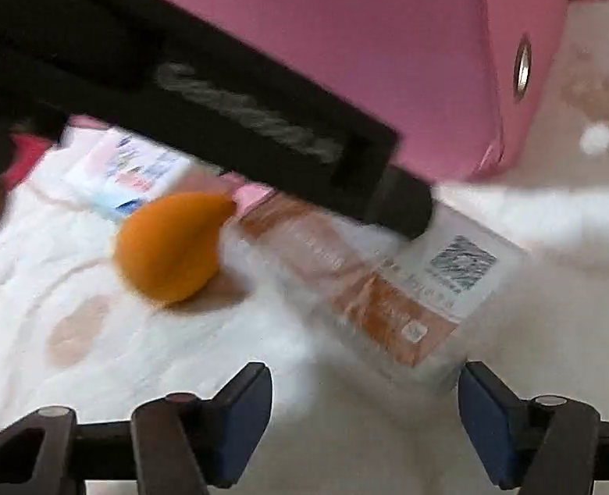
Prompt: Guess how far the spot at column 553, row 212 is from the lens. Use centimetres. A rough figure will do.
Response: The depth of the spot at column 553, row 212 is 20 cm.

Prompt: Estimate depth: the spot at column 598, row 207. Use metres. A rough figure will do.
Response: The camera is separated from the spot at column 598, row 207 by 0.19 m.

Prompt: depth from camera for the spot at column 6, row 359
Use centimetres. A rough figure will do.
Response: Relative to the camera, the spot at column 6, row 359 sits at a depth of 23 cm.

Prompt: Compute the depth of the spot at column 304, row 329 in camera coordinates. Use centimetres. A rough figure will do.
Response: From the lens, the spot at column 304, row 329 is about 20 cm away.

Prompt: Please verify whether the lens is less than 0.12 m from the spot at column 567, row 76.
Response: no

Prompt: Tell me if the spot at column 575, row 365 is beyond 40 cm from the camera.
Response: no

